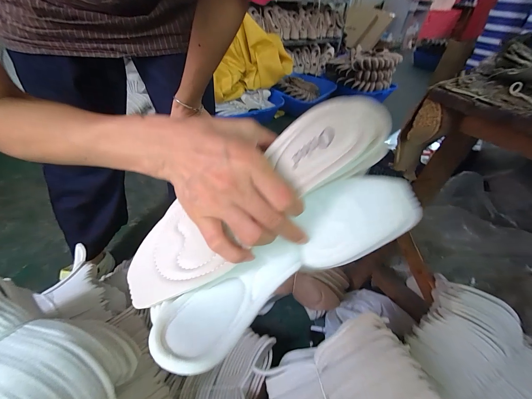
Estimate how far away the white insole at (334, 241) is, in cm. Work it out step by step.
Edges: (152, 358), (406, 181)
Actual size ~ 25.0 cm
Size in pixels = sqrt((406 - 152)**2 + (358 - 181)**2) = 310 px
Focal length ~ 240 px
Distance from the camera = focal length * actual size / size in pixels = 240 * 25.0 / 310 = 19.4 cm
